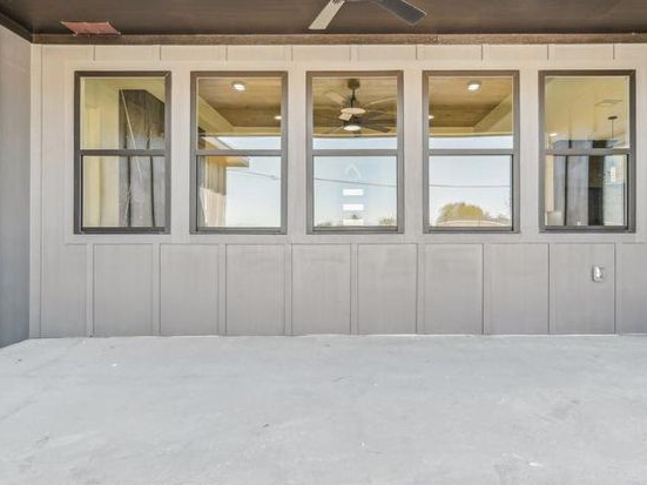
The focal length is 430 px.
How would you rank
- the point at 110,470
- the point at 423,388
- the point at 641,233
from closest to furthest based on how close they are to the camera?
the point at 110,470 < the point at 423,388 < the point at 641,233

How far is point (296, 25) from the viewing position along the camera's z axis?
162 inches

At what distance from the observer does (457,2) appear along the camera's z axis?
3.61 m

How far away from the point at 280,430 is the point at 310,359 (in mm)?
1245

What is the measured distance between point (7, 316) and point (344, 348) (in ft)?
10.5

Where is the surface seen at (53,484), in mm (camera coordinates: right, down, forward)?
(-1156, 1045, 1977)

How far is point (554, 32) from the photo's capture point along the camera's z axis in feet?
13.4

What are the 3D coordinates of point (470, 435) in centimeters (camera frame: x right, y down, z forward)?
(80, 103, 227)

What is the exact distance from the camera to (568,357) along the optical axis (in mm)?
3509

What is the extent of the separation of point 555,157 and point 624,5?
1.42 m

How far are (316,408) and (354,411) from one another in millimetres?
238

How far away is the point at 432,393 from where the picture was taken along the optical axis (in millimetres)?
2842

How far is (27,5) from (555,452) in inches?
206

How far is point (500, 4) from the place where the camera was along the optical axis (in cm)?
360

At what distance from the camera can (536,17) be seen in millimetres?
3819

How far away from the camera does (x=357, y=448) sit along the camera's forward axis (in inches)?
86.0

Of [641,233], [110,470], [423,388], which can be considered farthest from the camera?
[641,233]

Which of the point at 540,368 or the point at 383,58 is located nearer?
the point at 540,368

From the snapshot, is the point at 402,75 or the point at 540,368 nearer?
the point at 540,368

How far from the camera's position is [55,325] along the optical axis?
455cm

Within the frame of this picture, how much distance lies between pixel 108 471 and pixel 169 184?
9.78 feet

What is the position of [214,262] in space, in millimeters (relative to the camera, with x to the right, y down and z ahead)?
(-1088, 199, 4473)

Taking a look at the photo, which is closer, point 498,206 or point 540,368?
point 540,368
